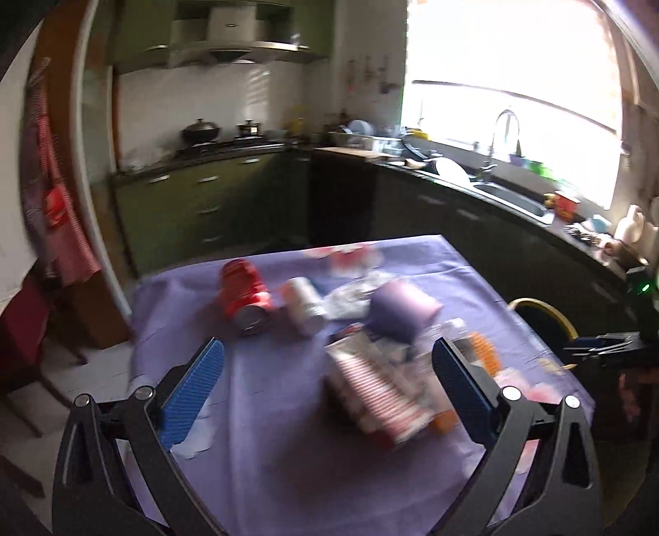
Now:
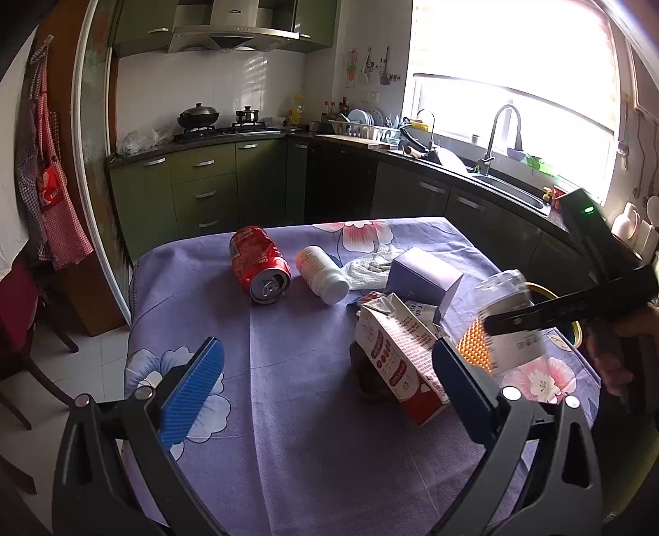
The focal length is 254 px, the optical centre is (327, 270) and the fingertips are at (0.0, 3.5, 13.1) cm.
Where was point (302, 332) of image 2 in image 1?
[283, 361]
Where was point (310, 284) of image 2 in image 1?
[292, 315]
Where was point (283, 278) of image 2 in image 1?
[266, 311]
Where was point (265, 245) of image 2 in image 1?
[250, 279]
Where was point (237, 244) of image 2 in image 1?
[226, 276]
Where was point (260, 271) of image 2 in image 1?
[243, 307]
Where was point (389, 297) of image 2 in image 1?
[356, 338]
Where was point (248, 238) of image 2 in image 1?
[235, 271]
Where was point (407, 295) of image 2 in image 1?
[383, 328]
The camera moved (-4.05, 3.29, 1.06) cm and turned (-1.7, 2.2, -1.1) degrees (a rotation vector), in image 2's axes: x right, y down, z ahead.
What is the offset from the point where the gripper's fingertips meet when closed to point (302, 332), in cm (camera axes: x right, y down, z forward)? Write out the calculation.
In image 1: (283, 361)
Lens distortion: too large to triangulate
Estimated depth ≈ 29.1 cm
Right of the camera = (x − centre x) × depth ÷ focal length = (302 − 327) × 29.1 ÷ 254 = -2.9 cm
Down from the camera = (y − centre y) × depth ÷ focal length = (332 − 270) × 29.1 ÷ 254 = 7.1 cm
Offset = (right, down, depth) − fingertips = (-2.9, 7.1, 29.1) − (0.0, 3.5, 13.1) = (-2.9, 3.6, 16.0) cm
Between the fingers? no
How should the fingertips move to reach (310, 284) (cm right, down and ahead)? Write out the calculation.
In image 1: (292, 315)
Lens distortion: small
Corrected for the turn = (292, 315) rotated by (1.7, -2.2, 1.1) degrees = (281, 307)
Disparity in x = 281 − 310 = -29 px
Pixels from centre = 281 − 327 = -46 px
Depth = (focal length × move right − pixels from centre × move ahead) ÷ disparity = (254 × (-4.05) − (-46) × 1.06) ÷ (-29) = (-1028.7 − (-48.76)) ÷ (-29) = -979.94 ÷ (-29) = 33.8 cm
Right of the camera = (x − centre x) × depth ÷ focal length = (310 − 327) × 33.8 ÷ 254 = -2.3 cm
Down from the camera = (y − centre y) × depth ÷ focal length = (284 − 270) × 33.8 ÷ 254 = 1.9 cm
Offset = (right, down, depth) − fingertips = (-2.3, 1.9, 33.8) − (0.0, 3.5, 13.1) = (-2.3, -1.6, 20.7) cm
Between the fingers? no
